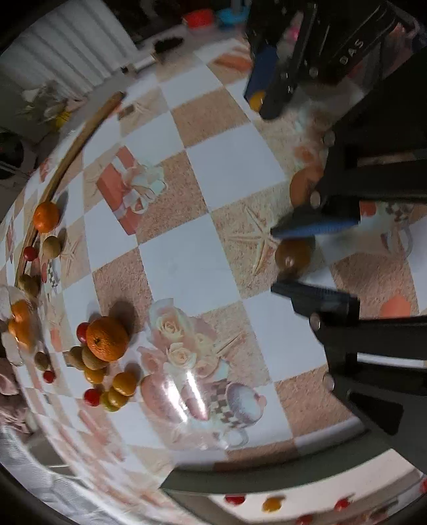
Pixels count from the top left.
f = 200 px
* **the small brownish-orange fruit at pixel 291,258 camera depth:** 11.6 cm.
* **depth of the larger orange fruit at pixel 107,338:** 12.6 cm.
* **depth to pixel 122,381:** 13.2 cm.
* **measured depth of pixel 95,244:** 16.8 cm.
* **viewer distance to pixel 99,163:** 17.9 cm.
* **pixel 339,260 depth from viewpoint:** 12.1 cm.
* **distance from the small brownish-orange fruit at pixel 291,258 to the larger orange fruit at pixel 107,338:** 14.2 cm.
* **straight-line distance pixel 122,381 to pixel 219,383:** 8.3 cm.
